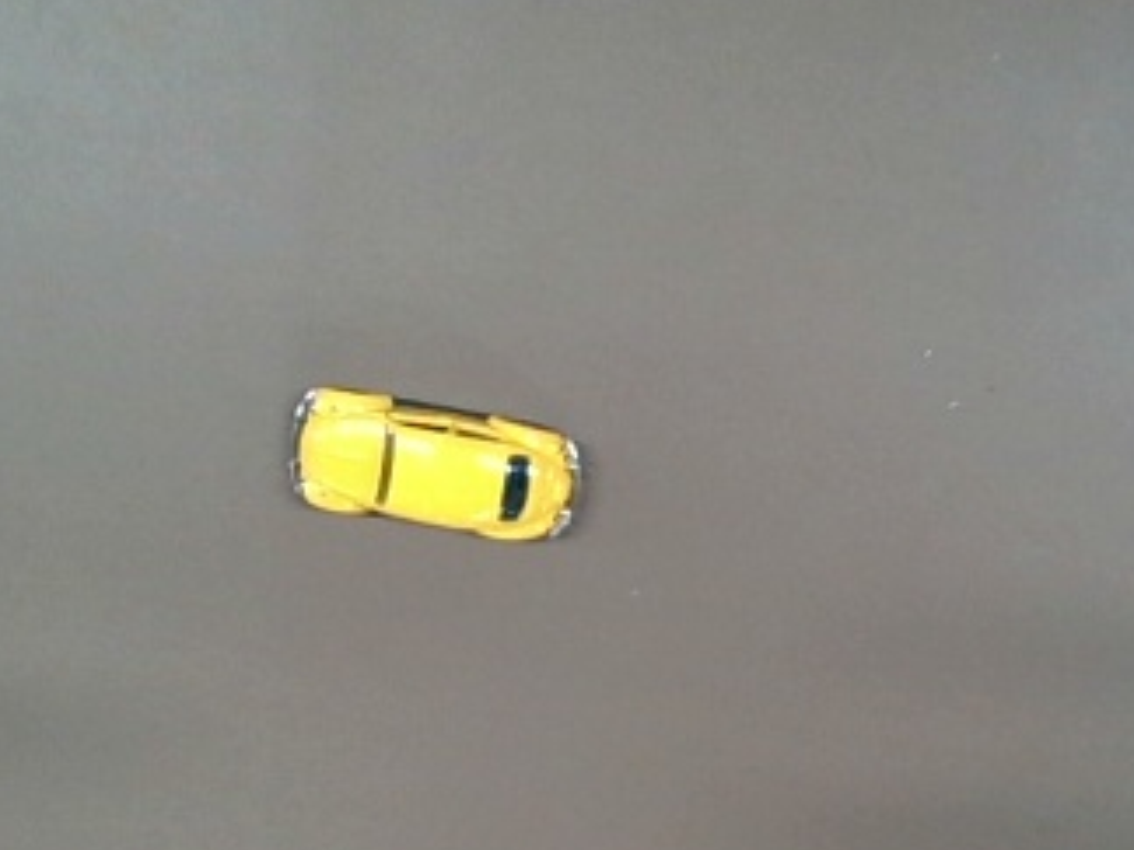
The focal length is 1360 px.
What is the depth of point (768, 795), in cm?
57.5
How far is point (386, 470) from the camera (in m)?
0.508
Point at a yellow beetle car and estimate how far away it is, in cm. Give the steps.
Pixel: (376, 456)
Endpoints: (292, 441), (578, 489)
Size in the image = sqrt((578 - 292)^2 + (489 - 441)^2) = 290 px
Real size ≈ 11.1 cm
Depth = focal length * real size / size in the image = 1360 * 11.1 / 290 = 52.1 cm
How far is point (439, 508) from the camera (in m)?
0.512
